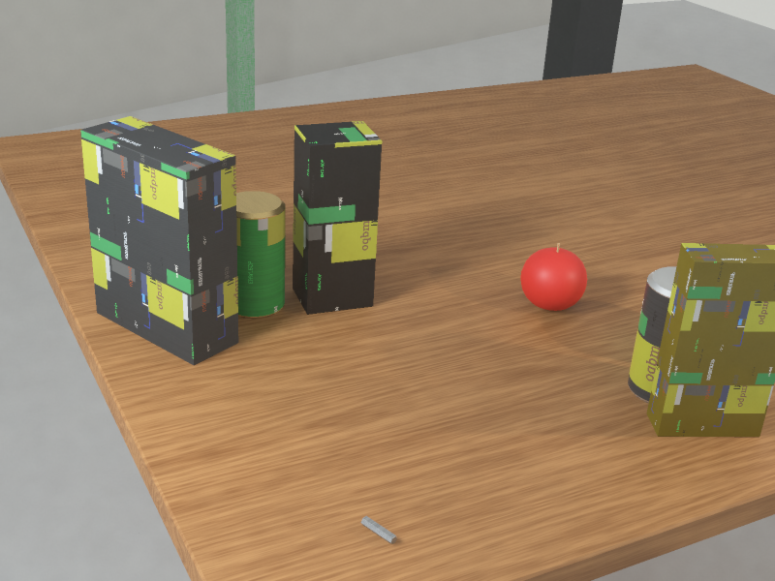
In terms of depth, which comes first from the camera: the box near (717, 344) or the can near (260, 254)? The box
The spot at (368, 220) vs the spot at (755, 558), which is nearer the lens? The spot at (368, 220)
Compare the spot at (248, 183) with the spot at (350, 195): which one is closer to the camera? The spot at (350, 195)
